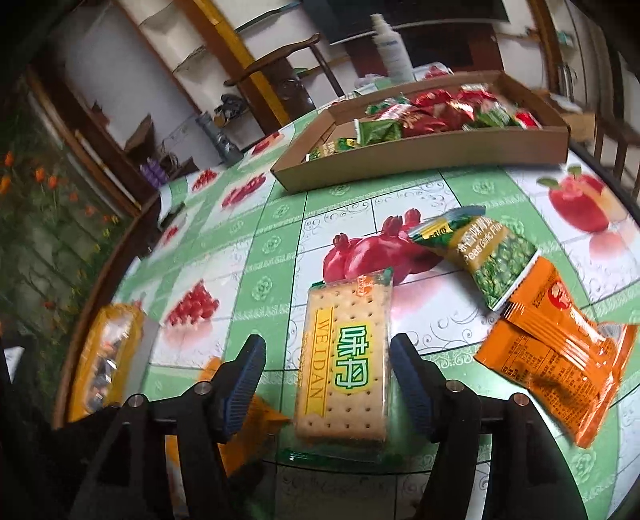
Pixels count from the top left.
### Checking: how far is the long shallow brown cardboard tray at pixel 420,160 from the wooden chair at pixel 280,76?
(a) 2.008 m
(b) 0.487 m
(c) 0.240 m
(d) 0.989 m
d

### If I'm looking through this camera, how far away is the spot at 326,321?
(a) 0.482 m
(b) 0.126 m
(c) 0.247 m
b

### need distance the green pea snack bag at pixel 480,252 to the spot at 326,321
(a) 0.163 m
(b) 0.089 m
b

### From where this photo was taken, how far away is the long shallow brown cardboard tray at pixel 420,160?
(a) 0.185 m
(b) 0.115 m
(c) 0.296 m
a

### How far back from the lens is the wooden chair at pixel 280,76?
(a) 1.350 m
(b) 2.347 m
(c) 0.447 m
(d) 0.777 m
d

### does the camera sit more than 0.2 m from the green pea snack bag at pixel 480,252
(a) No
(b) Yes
a

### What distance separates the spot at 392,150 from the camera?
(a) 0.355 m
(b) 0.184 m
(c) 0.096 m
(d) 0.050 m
b

